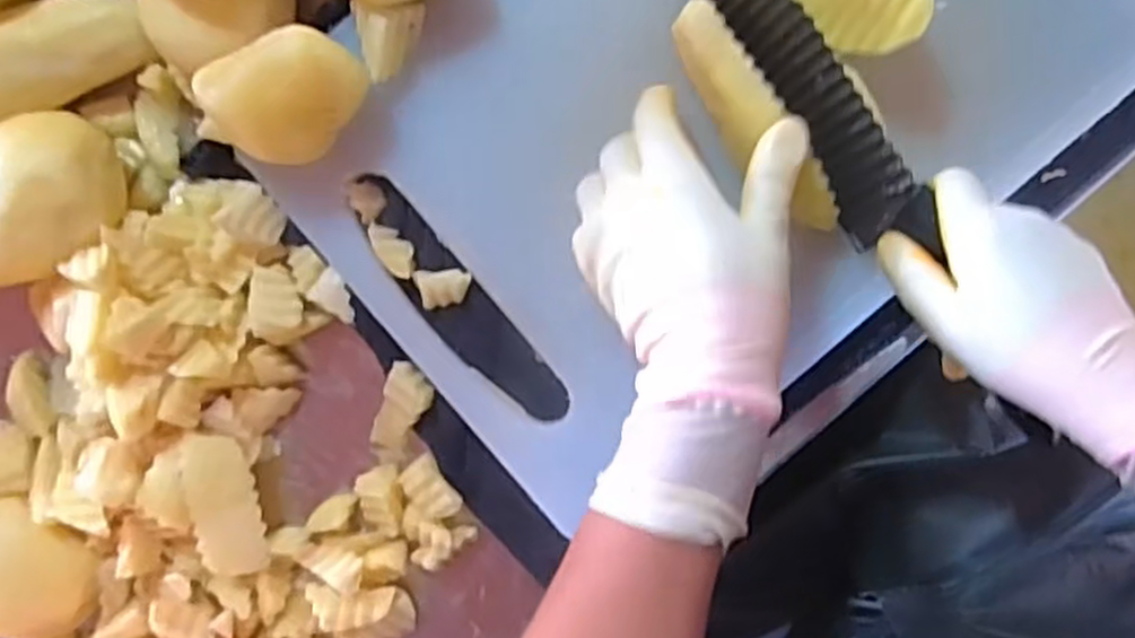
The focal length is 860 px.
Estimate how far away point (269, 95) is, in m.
0.37
